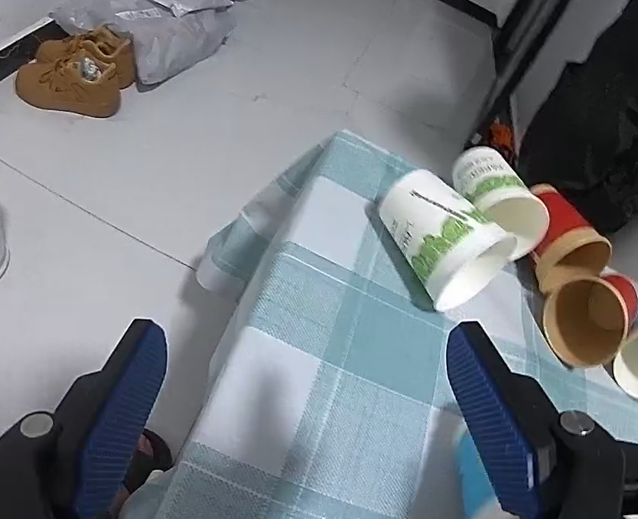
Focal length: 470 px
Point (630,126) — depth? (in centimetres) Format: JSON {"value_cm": 50.6}
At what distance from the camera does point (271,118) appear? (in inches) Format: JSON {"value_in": 42.0}
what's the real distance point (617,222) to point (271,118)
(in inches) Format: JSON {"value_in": 30.8}
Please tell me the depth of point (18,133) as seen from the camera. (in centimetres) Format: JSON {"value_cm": 77.5}
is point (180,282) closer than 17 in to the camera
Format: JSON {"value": false}
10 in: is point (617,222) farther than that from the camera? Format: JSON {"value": true}
